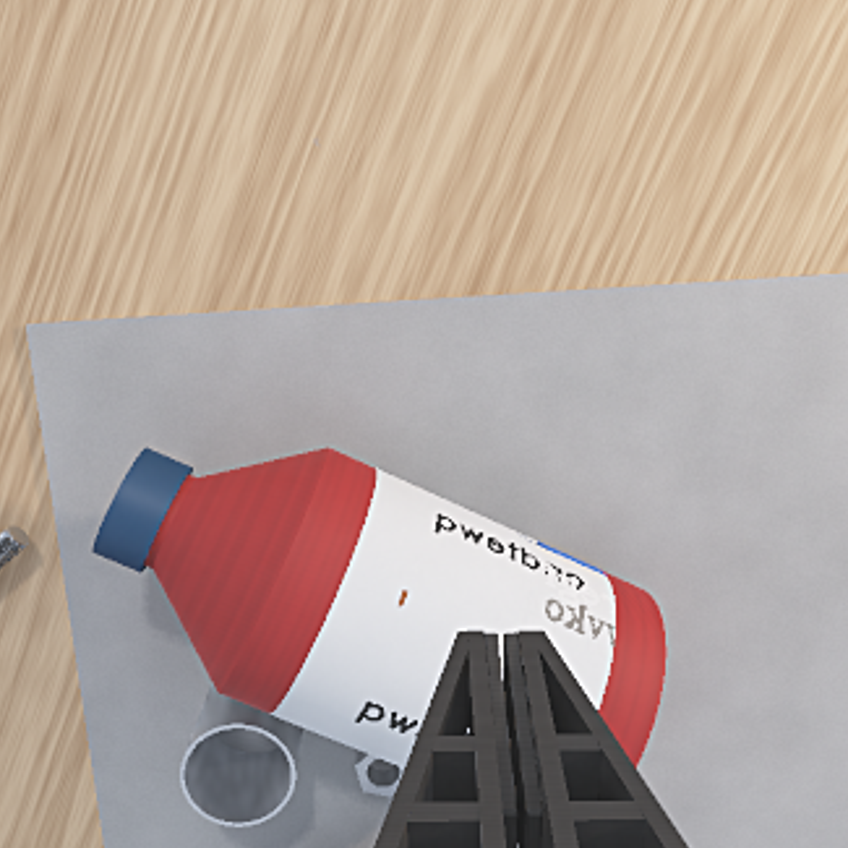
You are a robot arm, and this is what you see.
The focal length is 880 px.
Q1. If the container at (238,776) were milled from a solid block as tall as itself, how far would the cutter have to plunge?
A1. ~3.2 centimeters

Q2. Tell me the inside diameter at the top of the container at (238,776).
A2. ~3.0 centimeters

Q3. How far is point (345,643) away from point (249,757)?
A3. ~10.1 centimeters

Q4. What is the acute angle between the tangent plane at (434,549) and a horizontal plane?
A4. ~56°

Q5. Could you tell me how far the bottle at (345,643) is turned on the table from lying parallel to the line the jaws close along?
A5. ~27°

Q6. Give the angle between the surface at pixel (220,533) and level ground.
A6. ~46°

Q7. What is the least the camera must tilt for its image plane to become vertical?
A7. ~76°

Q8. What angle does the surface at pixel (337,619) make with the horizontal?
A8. ~14°

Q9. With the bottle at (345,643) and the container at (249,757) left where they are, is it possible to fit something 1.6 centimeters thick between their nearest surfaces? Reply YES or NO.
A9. NO

